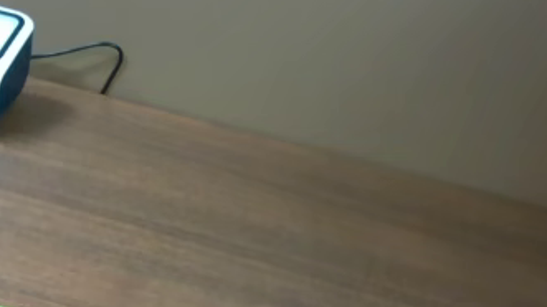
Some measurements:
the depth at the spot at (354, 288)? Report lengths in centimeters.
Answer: 42.6
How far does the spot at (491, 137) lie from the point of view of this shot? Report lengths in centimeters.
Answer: 64.7
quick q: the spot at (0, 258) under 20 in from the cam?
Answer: Yes.
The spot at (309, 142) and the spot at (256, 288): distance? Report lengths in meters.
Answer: 0.281
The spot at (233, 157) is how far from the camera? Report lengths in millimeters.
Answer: 559
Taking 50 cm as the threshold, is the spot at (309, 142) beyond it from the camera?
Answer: Yes.
